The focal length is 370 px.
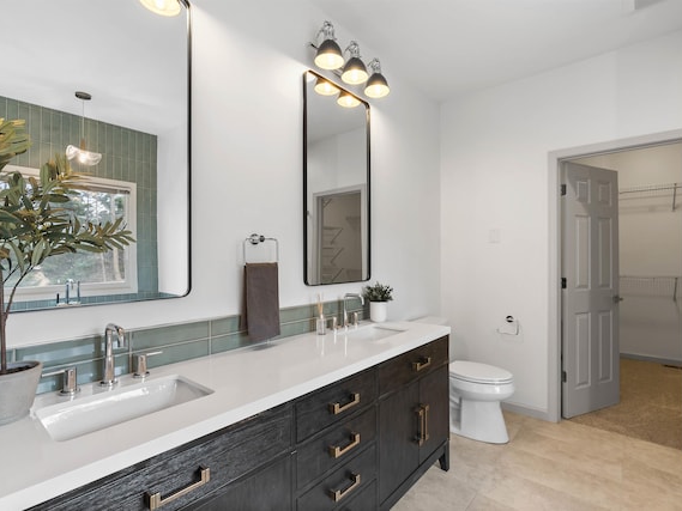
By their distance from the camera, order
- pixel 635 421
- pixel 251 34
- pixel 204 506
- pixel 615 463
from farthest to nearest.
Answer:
pixel 635 421 > pixel 615 463 > pixel 251 34 > pixel 204 506

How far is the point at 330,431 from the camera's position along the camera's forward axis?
1.37 m

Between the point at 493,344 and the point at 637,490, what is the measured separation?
1.28 metres

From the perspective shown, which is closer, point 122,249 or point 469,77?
point 122,249

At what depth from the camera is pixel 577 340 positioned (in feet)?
9.71

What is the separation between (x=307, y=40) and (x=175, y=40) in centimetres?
83

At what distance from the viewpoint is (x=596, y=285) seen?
3076 mm

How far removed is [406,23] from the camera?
2.27 m

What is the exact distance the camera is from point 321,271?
2.16m

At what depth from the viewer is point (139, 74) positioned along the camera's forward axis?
4.62 ft

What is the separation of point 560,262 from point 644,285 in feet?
7.99

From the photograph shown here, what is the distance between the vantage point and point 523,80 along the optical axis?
299 cm

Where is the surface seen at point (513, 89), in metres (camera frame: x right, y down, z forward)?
(1.41, -1.36, 3.03)

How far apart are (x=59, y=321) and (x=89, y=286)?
5.3 inches

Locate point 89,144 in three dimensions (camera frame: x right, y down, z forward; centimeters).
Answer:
(-86, -38, 127)

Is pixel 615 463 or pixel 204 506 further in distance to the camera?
pixel 615 463

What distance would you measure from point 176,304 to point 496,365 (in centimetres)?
263

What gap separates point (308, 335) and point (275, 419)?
2.77ft

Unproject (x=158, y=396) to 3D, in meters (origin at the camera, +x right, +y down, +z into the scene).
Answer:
(-0.61, 0.48, 1.26)

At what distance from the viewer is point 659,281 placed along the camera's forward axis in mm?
4262

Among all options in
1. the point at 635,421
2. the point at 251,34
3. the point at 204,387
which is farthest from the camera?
the point at 635,421

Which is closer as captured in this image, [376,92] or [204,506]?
[204,506]

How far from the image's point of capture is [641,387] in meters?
3.53
